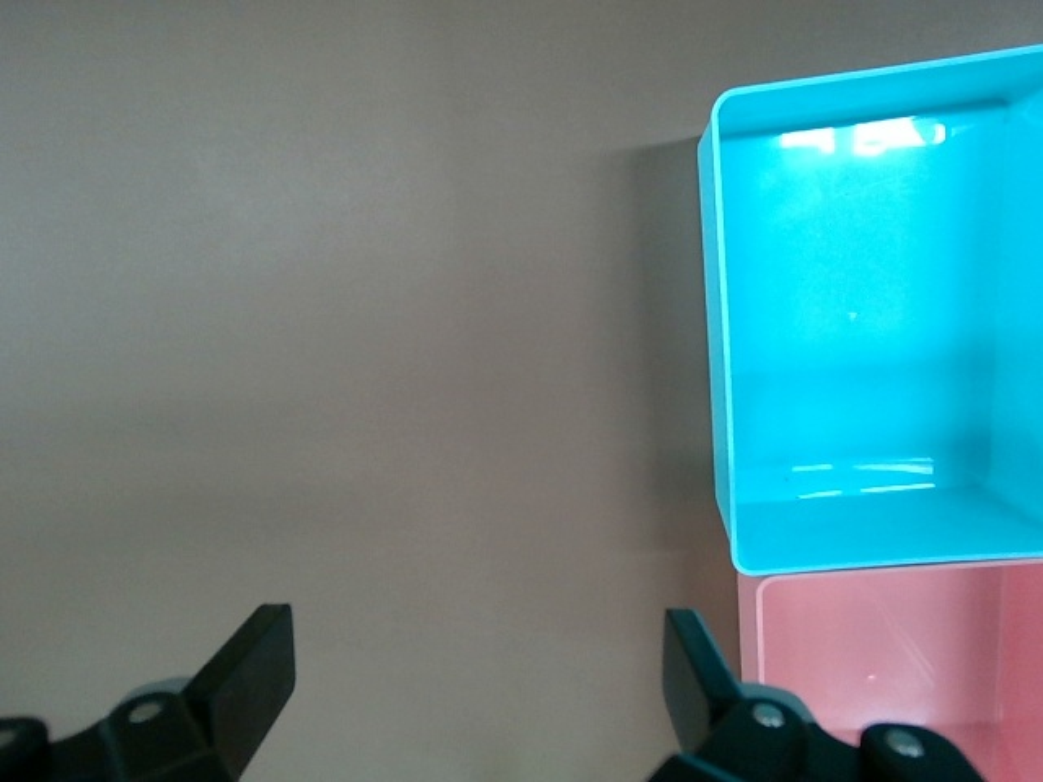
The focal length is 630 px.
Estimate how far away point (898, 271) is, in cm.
48.1
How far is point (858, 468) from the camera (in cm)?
51.8
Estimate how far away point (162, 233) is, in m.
0.511
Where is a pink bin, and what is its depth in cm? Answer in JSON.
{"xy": [936, 647], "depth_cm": 54.5}
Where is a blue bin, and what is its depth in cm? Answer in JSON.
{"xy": [874, 196], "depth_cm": 47.0}
